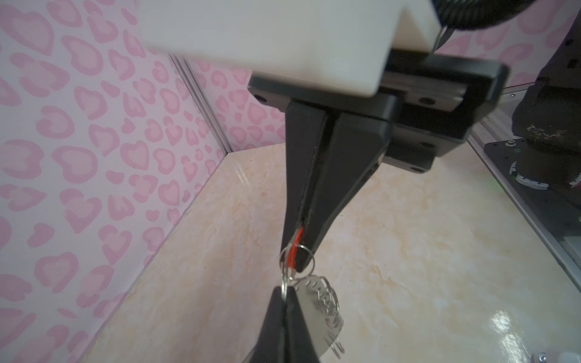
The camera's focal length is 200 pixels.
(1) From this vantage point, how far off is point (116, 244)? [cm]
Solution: 46.2 cm
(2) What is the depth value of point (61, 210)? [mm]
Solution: 385 mm
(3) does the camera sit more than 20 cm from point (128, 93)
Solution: yes
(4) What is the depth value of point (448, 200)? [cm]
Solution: 35.5 cm
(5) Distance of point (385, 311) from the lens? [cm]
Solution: 26.8 cm
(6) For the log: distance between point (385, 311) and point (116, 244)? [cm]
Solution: 54.9 cm
